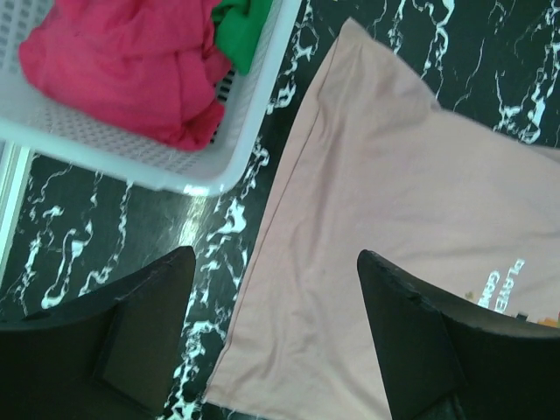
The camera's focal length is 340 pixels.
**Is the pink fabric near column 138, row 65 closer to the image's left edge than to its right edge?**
yes

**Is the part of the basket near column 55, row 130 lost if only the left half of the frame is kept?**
no

